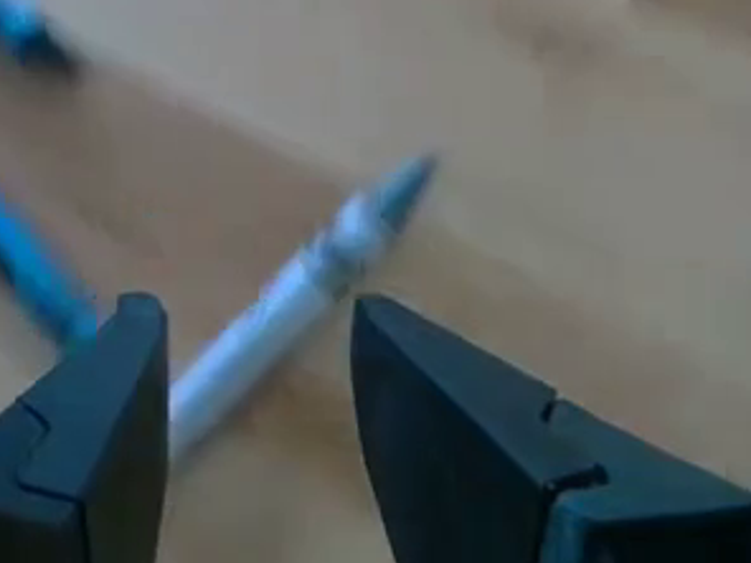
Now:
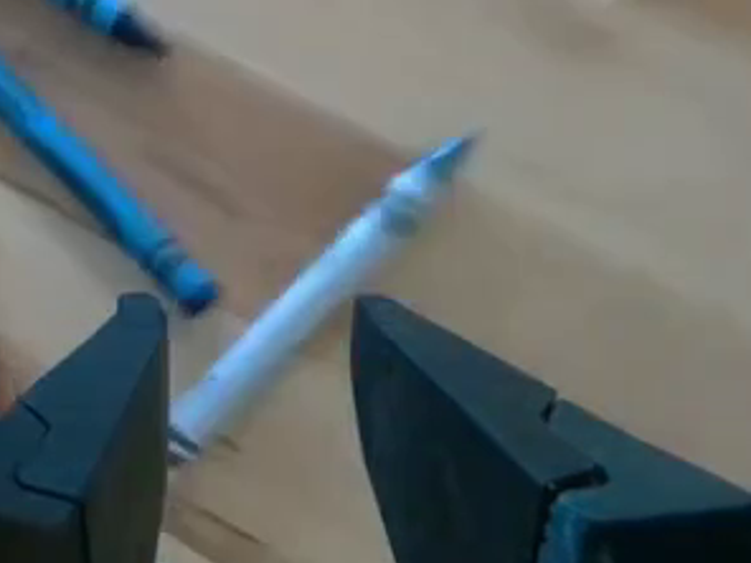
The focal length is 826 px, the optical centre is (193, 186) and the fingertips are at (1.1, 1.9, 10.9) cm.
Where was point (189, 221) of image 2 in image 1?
[91, 262]
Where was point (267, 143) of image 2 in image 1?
[191, 171]
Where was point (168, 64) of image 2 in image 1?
[85, 84]
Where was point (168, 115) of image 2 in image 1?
[82, 140]
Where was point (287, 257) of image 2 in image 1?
[205, 306]
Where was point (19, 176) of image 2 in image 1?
out of view
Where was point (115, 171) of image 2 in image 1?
[12, 203]
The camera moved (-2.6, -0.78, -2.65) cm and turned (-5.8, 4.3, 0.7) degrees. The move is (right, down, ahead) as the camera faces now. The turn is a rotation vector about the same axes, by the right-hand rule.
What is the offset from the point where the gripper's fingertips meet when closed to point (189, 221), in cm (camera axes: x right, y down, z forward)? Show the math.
In image 1: (91, 262)
Lens distortion: small
Without the rotation = (91, 262) rotated by (5.8, -4.3, -0.7) degrees = (28, 180)
Disparity in x = 28 - 189 = -161 px
Pixels from centre = 28 - 193 = -165 px
Depth = (focal length * move right - pixels from centre * move ahead) / disparity = (826 * (-2.6) - (-165) * (-2.65)) / (-161) = (-2147.6 - 437.25) / (-161) = -2584.85 / (-161) = 16.1 cm
Right of the camera = (x - centre x) * depth / focal length = (189 - 193) * 16.1 / 826 = -0.1 cm
Down from the camera = (y - centre y) * depth / focal length = (221 - 186) * 16.1 / 826 = 0.7 cm
Offset = (right, down, depth) - fingertips = (-0.1, 0.7, 16.1) - (1.1, 1.9, 10.9) = (-1.2, -1.2, 5.2) cm
If I closed now, would that point be between the fingertips? no
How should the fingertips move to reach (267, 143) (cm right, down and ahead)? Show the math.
In image 1: (191, 171)
Lens distortion: small
Without the rotation = (191, 171) rotated by (5.8, -4.3, -0.7) degrees = (128, 87)
Disparity in x = 128 - 267 = -139 px
Pixels from centre = 128 - 193 = -65 px
Depth = (focal length * move right - pixels from centre * move ahead) / disparity = (826 * (-2.6) - (-65) * (-2.65)) / (-139) = (-2147.6 - 172.25) / (-139) = -2319.85 / (-139) = 16.7 cm
Right of the camera = (x - centre x) * depth / focal length = (267 - 193) * 16.7 / 826 = 1.5 cm
Down from the camera = (y - centre y) * depth / focal length = (143 - 186) * 16.7 / 826 = -0.9 cm
Offset = (right, down, depth) - fingertips = (1.5, -0.9, 16.7) - (1.1, 1.9, 10.9) = (0.4, -2.8, 5.8) cm
If I closed now, would that point be between the fingertips? no
